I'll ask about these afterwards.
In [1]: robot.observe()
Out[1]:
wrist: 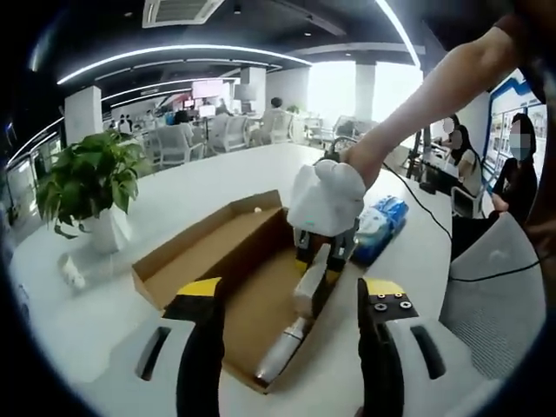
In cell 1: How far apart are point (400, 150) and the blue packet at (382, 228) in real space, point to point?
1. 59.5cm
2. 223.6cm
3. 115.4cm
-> 2. 223.6cm
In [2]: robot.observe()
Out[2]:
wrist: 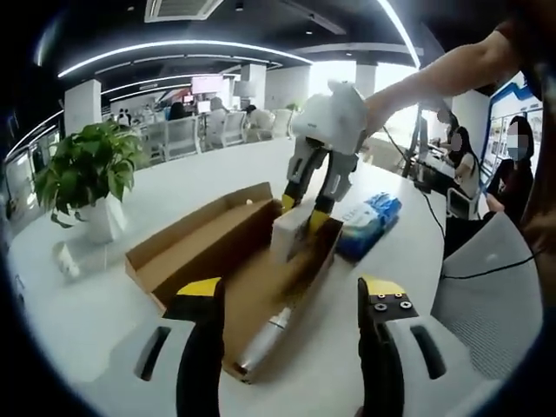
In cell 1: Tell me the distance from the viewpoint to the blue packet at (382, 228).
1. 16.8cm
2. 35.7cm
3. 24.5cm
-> 2. 35.7cm
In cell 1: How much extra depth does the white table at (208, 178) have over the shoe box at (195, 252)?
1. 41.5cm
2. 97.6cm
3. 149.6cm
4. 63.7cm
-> 1. 41.5cm
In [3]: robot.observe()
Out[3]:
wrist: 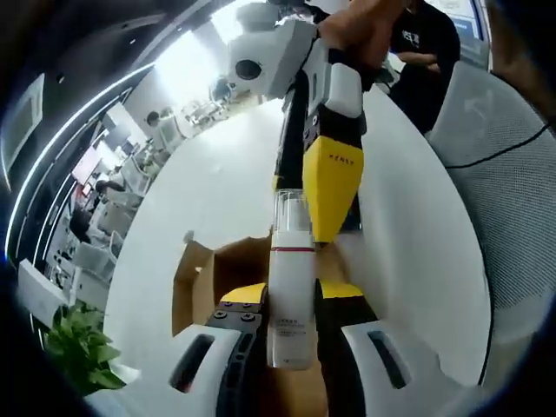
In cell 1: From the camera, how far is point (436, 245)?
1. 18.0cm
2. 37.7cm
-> 2. 37.7cm
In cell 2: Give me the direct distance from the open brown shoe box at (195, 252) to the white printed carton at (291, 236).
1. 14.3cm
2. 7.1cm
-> 1. 14.3cm
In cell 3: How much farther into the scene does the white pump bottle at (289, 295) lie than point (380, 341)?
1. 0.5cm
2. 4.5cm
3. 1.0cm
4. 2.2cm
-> 2. 4.5cm
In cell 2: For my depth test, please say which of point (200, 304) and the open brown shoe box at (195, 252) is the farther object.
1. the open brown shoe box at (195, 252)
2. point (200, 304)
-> 1. the open brown shoe box at (195, 252)
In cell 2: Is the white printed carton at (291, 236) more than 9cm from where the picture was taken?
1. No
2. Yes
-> 2. Yes
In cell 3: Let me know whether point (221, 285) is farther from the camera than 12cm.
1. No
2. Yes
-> 2. Yes
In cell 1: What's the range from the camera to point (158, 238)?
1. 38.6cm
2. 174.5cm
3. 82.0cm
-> 1. 38.6cm
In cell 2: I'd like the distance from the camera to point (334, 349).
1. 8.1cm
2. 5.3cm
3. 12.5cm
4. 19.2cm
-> 4. 19.2cm
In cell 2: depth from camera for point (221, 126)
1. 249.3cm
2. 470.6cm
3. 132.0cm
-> 1. 249.3cm
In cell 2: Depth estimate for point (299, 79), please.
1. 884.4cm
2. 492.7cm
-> 2. 492.7cm
